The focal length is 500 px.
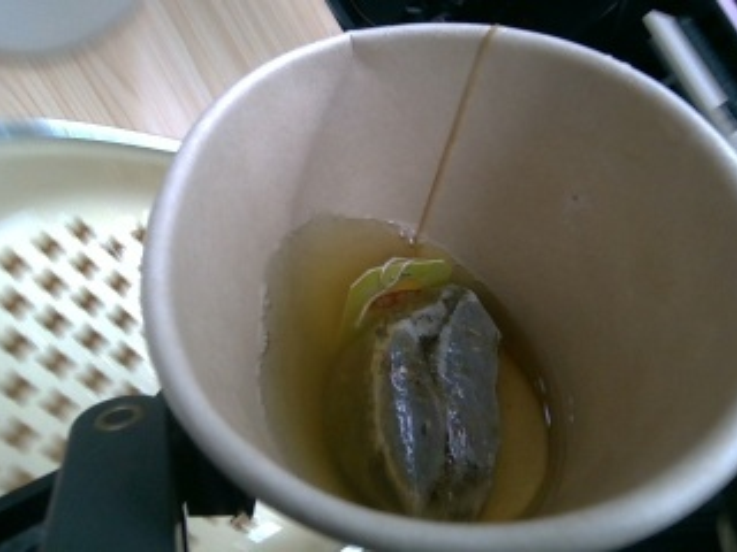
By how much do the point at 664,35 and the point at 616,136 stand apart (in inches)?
58.66

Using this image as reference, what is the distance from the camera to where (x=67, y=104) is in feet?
0.97

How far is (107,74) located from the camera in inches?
12.58

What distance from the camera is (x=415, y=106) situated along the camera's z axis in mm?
106

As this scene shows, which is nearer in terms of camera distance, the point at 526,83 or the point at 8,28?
the point at 526,83

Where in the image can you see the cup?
[475, 286]

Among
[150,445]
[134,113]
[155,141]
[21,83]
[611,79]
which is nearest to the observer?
[150,445]

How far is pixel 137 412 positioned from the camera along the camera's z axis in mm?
70

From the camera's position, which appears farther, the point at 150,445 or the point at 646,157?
the point at 646,157

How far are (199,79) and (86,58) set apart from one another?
0.238ft

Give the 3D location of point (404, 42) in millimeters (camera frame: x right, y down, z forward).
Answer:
(7, -45, 95)

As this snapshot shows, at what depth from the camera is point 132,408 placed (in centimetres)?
7.0

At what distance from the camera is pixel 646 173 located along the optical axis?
8.6 cm

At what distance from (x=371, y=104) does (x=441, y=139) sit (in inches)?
0.74

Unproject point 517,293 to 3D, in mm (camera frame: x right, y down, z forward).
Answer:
(41, 5, 135)

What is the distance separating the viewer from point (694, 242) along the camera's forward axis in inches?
3.10

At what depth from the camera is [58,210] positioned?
15.8cm

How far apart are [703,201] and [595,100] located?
0.085 feet
